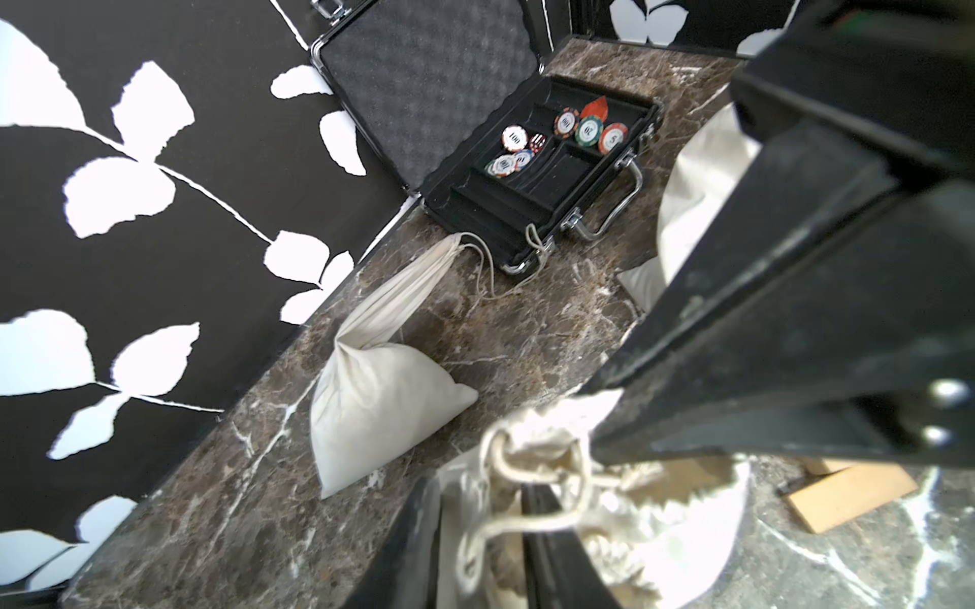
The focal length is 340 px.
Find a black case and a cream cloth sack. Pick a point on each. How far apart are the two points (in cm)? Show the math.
Black case: at (431, 70), depth ≈ 46.0 cm
Cream cloth sack: at (387, 396), depth ≈ 30.9 cm
Difference across the image ≈ 37.0 cm
Depth difference = 46.0 − 30.9 = 15.1 cm
Distance = √(difference across the image² + depth difference²) = √(37.0² + 15.1²) = 40.0 cm
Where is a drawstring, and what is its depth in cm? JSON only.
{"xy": [533, 237], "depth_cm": 40.5}
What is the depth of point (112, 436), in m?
0.43
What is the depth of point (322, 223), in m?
0.51
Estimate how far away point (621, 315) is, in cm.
37.3
